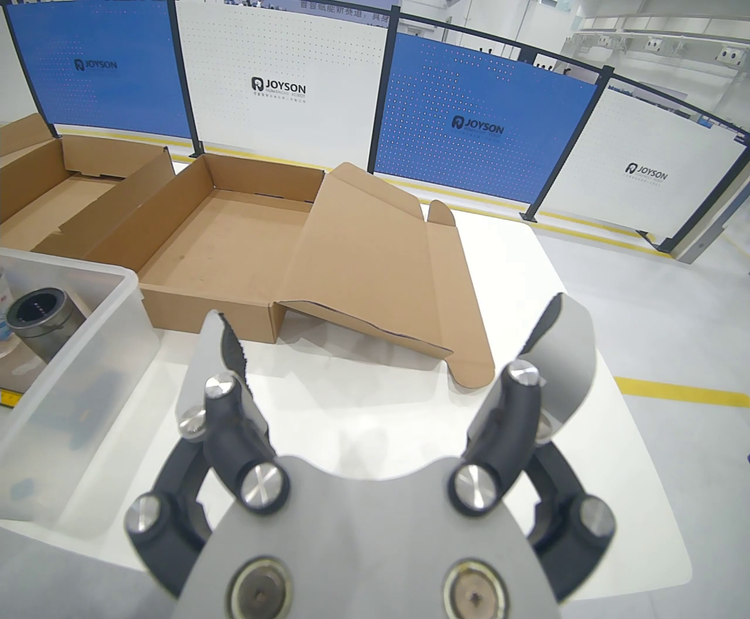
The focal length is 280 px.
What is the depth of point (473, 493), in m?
0.06
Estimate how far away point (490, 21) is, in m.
2.08
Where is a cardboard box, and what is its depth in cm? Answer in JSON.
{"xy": [235, 237], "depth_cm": 42.7}
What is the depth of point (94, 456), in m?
0.21
